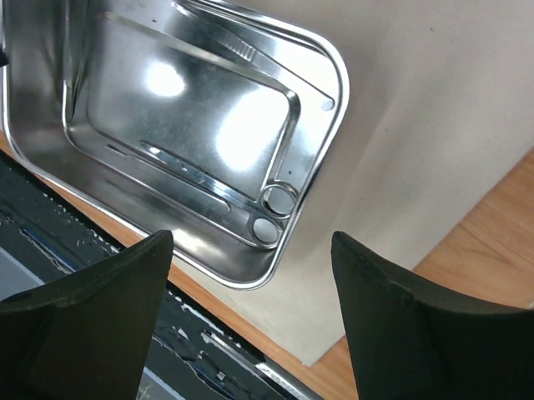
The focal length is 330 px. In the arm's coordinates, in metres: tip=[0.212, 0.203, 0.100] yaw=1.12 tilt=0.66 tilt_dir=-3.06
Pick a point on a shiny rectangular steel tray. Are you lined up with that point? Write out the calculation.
Shiny rectangular steel tray: at (188, 116)
Spot straight below the gripper: (297, 194)
Error right in the image ≈ -0.085 m
Error up in the image ≈ 0.049 m
Image right, in the arm's axes = (cos(yaw), sin(yaw)) = (cos(1.12), sin(1.12)) = (0.436, 0.900)
Image up, in the arm's axes = (-sin(yaw), cos(yaw)) = (-0.900, 0.436)
Move = error right * image right + error up * image up = -0.085 * (0.436, 0.900) + 0.049 * (-0.900, 0.436) = (-0.081, -0.055) m
New position = tip + move = (0.212, 0.203) + (-0.081, -0.055) = (0.131, 0.148) m
Length of the move = sqrt((-0.081)^2 + (-0.055)^2) = 0.098 m
Lined up (within 0.02 m)? 0.098 >= 0.02, so no
